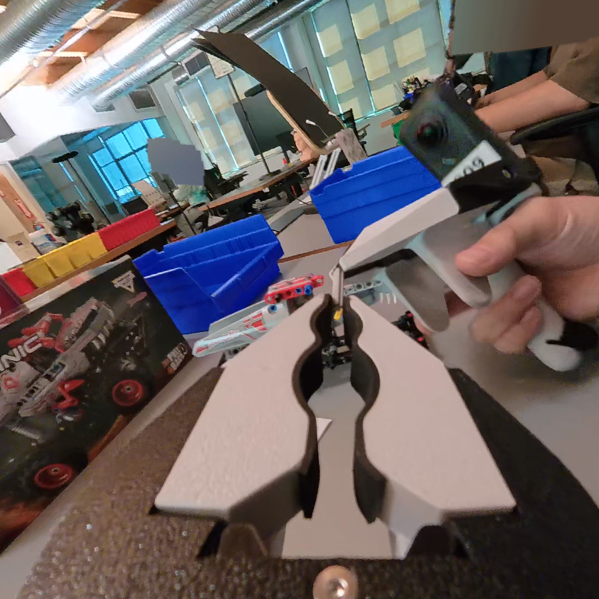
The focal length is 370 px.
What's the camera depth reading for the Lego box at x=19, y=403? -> Around 12.9 inches.
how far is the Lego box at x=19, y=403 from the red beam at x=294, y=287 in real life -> Approximately 9.9 inches.
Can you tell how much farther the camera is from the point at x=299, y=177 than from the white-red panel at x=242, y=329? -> It's 145.8 inches deeper.
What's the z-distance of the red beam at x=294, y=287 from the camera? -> Its depth is about 11.4 inches.
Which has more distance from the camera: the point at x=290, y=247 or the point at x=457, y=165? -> The more distant is the point at x=290, y=247.
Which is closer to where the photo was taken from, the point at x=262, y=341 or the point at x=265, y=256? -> Pretty sure it's the point at x=262, y=341.
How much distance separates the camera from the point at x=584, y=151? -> The point at x=584, y=151 sits about 33.7 inches away.
